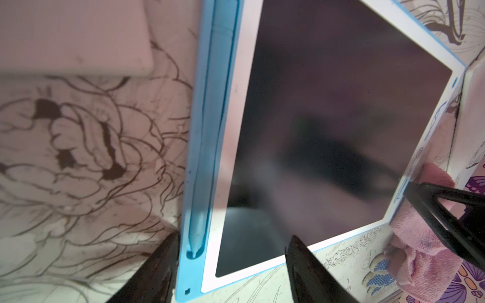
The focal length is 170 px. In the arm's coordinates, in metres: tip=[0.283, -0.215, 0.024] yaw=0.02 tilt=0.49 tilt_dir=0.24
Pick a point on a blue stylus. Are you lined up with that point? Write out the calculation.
Blue stylus: at (197, 215)
Going straight down, the gripper lands at: (227, 231)
Offset right in the picture: about -0.017 m
Offset up in the picture: about 0.017 m
Picture right, in the arm's axes = (cos(yaw), sin(yaw)) = (cos(0.02), sin(0.02)) = (1.000, 0.020)
Picture up, in the arm's axes = (-sin(yaw), cos(yaw)) = (-0.020, 1.000)
Move = offset right * picture right + offset up * picture up = -0.017 * (1.000, 0.020) + 0.017 * (-0.020, 1.000) = (-0.017, 0.017) m
Goal = tip + move = (0.283, -0.215) + (-0.017, 0.017) = (0.266, -0.198) m
Distance to move = sqrt((-0.017)^2 + 0.017^2) = 0.024 m
Lined up (within 0.02 m)? 0.024 >= 0.02, so no
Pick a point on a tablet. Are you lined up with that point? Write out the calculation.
Tablet: at (325, 81)
Going straight down, the gripper lands at: (227, 231)
Offset right in the picture: about 0.061 m
Offset up in the picture: about 0.079 m
Picture right, in the arm's axes = (cos(yaw), sin(yaw)) = (cos(0.02), sin(0.02)) = (1.000, 0.020)
Picture up, in the arm's axes = (-sin(yaw), cos(yaw)) = (-0.020, 1.000)
Move = offset right * picture right + offset up * picture up = 0.061 * (1.000, 0.020) + 0.079 * (-0.020, 1.000) = (0.059, 0.080) m
Goal = tip + move = (0.283, -0.215) + (0.059, 0.080) = (0.342, -0.135) m
Distance to move = sqrt(0.059^2 + 0.080^2) = 0.099 m
Lined up (within 0.02 m)? 0.099 >= 0.02, so no
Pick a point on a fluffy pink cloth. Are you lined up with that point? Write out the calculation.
Fluffy pink cloth: at (423, 277)
Going straight down, the gripper lands at: (227, 231)
Offset right in the picture: about 0.289 m
Offset up in the picture: about -0.174 m
Picture right, in the arm's axes = (cos(yaw), sin(yaw)) = (cos(0.02), sin(0.02)) = (1.000, 0.020)
Picture up, in the arm's axes = (-sin(yaw), cos(yaw)) = (-0.020, 1.000)
Move = offset right * picture right + offset up * picture up = 0.289 * (1.000, 0.020) + (-0.174) * (-0.020, 1.000) = (0.292, -0.168) m
Goal = tip + move = (0.283, -0.215) + (0.292, -0.168) = (0.575, -0.383) m
Distance to move = sqrt(0.292^2 + (-0.168)^2) = 0.337 m
Lined up (within 0.02 m)? 0.337 >= 0.02, so no
